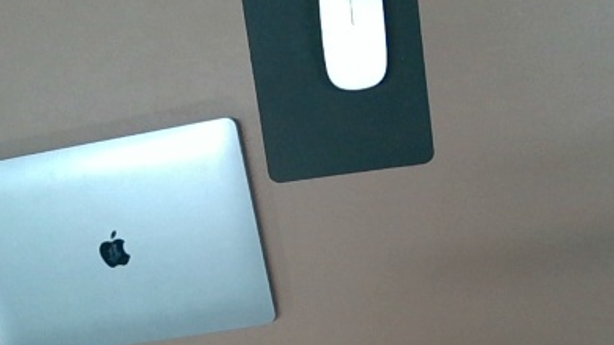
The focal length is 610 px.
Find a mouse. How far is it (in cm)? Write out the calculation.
Position in the image: (351, 3)
Endpoints: (322, 28), (385, 22)
Size in pixels = √((385 − 322)² + (28 − 22)²) = 63 px
Actual size ≈ 5.8 cm
Distance = focal length × actual size ÷ size in pixels = 610 × 5.8 ÷ 63 = 56.2 cm
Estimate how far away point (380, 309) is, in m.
0.635
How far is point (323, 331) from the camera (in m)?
0.643
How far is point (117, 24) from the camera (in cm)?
58.4
